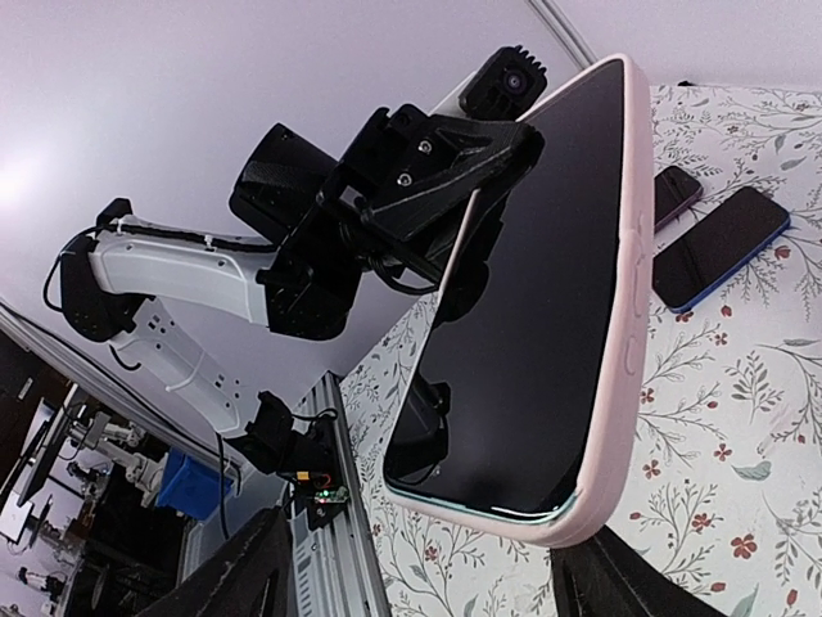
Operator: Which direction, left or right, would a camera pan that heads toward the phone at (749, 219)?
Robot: Right.
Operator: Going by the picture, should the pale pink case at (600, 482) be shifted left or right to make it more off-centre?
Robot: Right.
